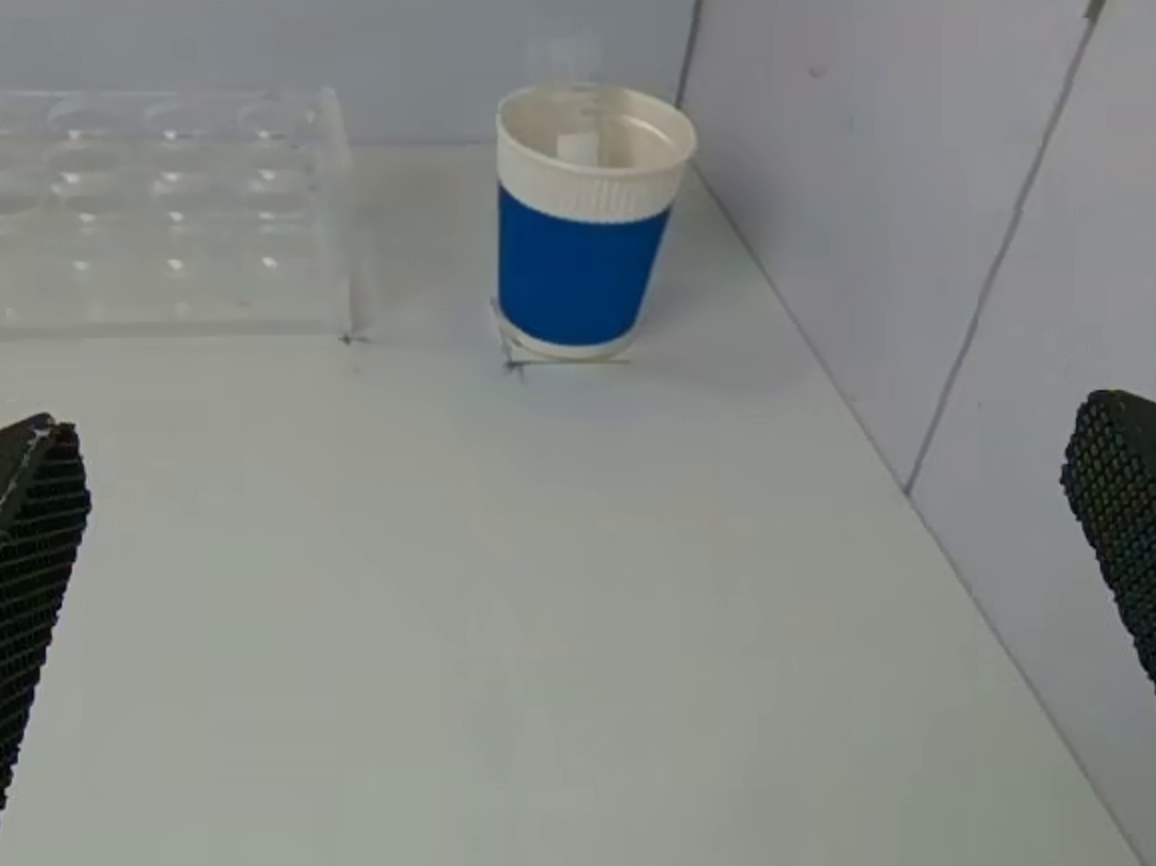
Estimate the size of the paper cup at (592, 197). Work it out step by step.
Actual size ≈ 10.8 cm
Edges: (582, 359), (599, 88)
Size in pixels = sqrt((599 - 582)^2 + (359 - 88)^2) = 272 px
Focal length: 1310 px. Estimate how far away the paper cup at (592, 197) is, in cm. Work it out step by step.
Depth = focal length * actual size / size in pixels = 1310 * 10.8 / 272 = 52.0 cm
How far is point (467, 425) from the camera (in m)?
0.493
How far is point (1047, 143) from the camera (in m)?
0.394
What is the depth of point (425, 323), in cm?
54.2
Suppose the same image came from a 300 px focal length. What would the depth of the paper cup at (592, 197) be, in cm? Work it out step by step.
Depth = focal length * actual size / size in pixels = 300 * 10.8 / 272 = 11.9 cm
